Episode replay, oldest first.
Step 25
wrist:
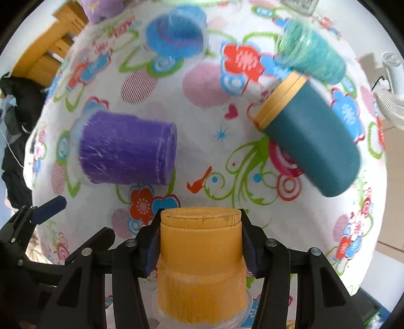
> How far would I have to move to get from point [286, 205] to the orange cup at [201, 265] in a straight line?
Close to 114 mm.
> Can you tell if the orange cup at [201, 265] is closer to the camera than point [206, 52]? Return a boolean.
true
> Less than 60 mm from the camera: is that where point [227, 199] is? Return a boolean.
false
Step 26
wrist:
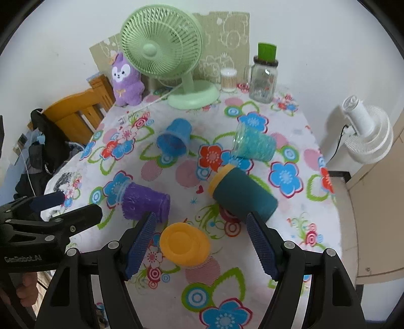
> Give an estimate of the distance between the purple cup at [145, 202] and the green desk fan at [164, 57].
Just about 300 mm.
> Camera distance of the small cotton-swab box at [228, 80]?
Around 428 mm.
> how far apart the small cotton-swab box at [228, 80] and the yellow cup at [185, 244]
I get 473 mm.
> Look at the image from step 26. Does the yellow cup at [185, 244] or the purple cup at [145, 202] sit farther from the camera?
That would be the purple cup.
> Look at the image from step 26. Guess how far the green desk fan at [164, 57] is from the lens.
266 mm from the camera.
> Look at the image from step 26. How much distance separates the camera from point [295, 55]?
Roughly 355 mm.
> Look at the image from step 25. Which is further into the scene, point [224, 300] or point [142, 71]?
That would be point [142, 71].
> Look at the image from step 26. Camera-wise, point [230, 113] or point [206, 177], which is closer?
Point [206, 177] is the nearer one.
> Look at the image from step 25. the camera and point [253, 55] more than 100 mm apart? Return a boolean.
true
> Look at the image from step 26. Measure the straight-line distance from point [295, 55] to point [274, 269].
That's roughly 630 mm.
